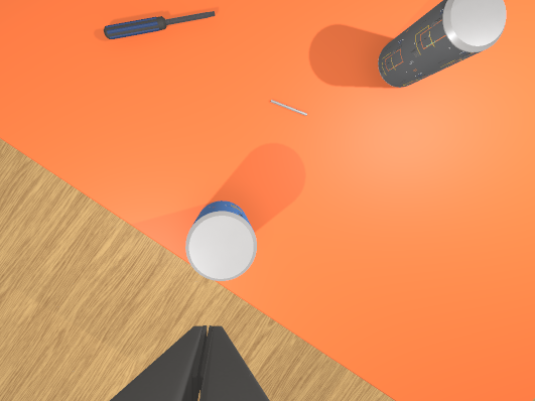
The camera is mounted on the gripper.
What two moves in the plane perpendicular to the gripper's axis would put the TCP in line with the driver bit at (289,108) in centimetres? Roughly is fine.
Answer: Move 8 centimetres right and 15 centimetres up.
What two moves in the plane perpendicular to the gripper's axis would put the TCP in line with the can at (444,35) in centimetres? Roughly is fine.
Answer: Move 22 centimetres right and 20 centimetres up.
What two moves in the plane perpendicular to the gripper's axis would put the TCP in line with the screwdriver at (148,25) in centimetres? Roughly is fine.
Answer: Move 10 centimetres left and 25 centimetres up.
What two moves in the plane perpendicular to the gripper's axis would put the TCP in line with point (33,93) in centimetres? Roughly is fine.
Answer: Move 26 centimetres left and 16 centimetres up.
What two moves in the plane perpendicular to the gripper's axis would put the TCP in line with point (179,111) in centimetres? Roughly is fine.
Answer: Move 7 centimetres left and 14 centimetres up.
